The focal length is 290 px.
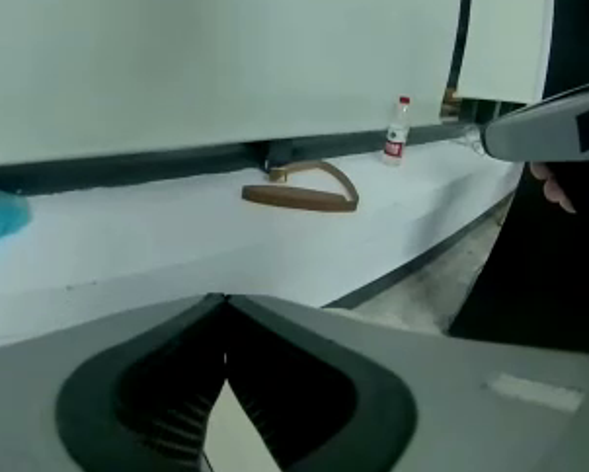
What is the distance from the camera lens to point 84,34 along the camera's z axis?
1.013 ft

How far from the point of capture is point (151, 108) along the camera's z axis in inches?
17.69

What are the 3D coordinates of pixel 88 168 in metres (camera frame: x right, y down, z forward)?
(-0.441, -0.128, 0.522)

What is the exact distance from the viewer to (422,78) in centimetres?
92.4

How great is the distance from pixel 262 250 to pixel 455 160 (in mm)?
949

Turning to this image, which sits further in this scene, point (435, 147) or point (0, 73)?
point (435, 147)

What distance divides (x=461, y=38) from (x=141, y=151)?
4.303 ft

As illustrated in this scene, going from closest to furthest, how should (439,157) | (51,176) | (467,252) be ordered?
(51,176)
(439,157)
(467,252)

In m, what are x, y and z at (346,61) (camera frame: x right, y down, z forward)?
(0.151, -0.432, 0.673)

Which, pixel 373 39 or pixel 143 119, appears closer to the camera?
pixel 143 119

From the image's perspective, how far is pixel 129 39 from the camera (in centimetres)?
35.9

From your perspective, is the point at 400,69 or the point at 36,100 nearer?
the point at 36,100

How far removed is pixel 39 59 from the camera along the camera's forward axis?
0.286 meters

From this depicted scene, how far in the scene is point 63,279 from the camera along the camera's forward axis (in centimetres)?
34.5

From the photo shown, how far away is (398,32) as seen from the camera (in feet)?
2.431

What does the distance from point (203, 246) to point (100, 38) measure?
396 millimetres

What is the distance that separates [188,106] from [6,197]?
1.325 ft

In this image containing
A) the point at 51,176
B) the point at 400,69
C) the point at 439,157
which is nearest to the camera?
the point at 51,176

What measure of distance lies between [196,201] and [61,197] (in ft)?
0.949

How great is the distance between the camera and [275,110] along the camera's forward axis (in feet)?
2.042

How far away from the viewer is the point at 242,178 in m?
0.710

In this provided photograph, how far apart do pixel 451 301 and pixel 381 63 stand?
2.726 feet

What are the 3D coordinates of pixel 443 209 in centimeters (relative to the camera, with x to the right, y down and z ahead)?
(50.3, -7.0, 99.1)
